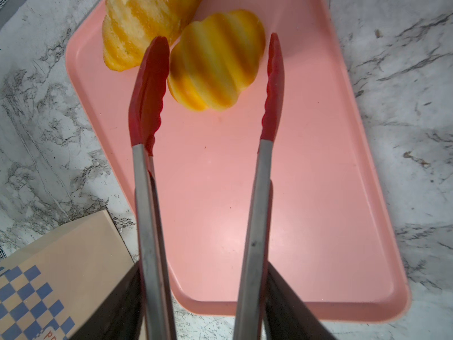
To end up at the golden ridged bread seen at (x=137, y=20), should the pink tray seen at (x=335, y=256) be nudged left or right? left
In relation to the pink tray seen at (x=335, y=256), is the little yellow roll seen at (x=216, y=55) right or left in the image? left
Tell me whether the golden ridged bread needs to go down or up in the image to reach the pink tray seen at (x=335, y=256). down
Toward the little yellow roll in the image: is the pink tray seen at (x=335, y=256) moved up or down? up
